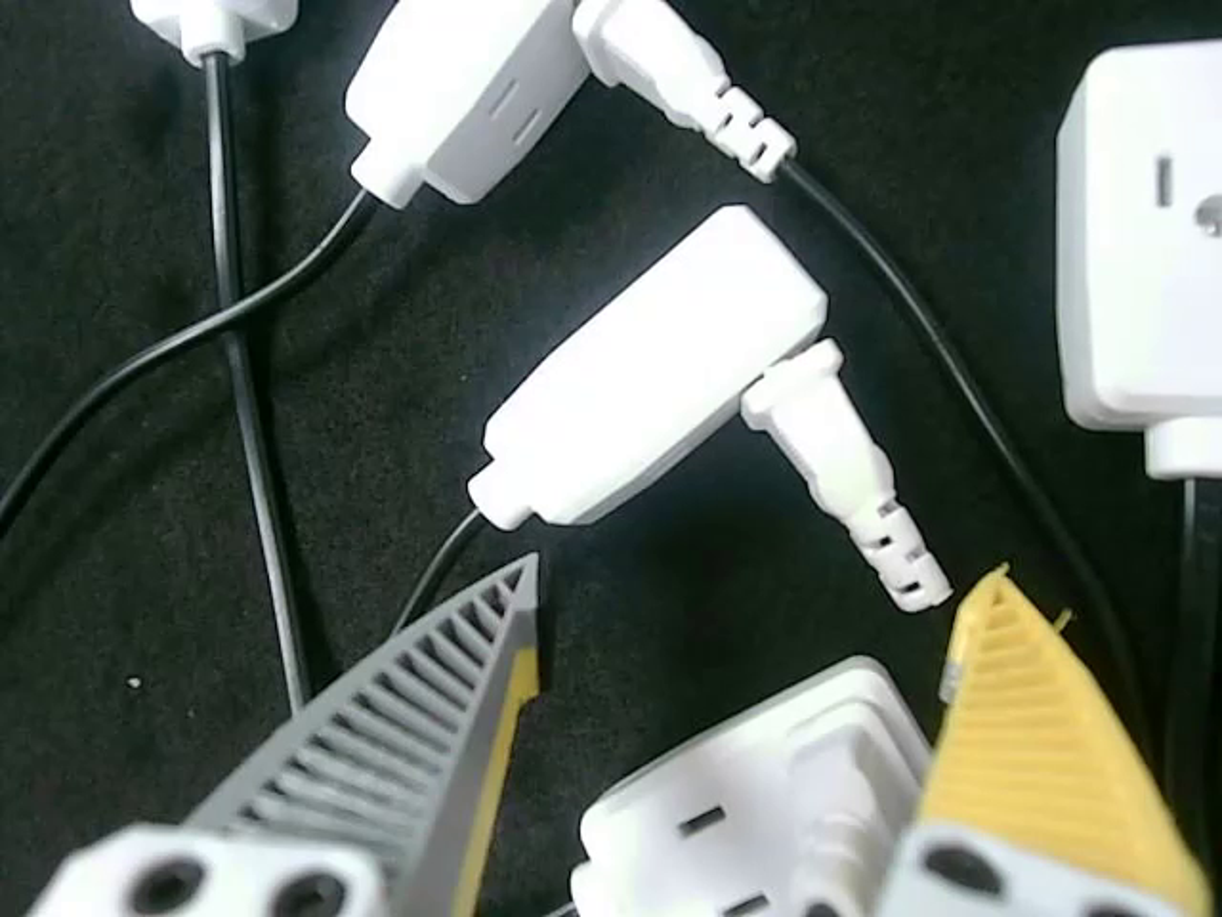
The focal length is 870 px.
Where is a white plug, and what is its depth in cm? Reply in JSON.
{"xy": [1138, 148], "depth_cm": 11.3}
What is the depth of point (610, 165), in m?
0.148
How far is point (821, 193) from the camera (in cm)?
13.4
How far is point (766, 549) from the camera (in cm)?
13.4
